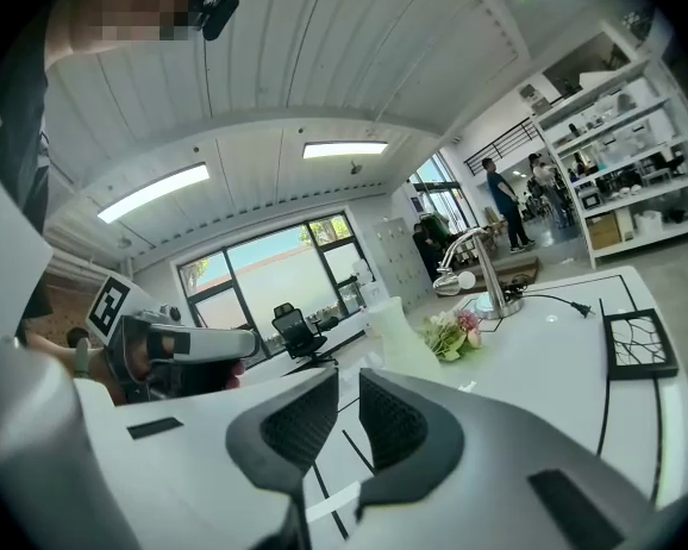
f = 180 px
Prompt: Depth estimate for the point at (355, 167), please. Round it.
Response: ~241 cm.

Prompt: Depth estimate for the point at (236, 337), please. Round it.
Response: ~15 cm.

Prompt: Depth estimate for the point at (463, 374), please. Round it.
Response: ~29 cm.

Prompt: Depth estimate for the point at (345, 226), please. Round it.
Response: ~401 cm.

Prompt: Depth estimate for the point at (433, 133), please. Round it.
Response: ~235 cm.

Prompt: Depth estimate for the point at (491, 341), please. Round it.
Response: ~33 cm.

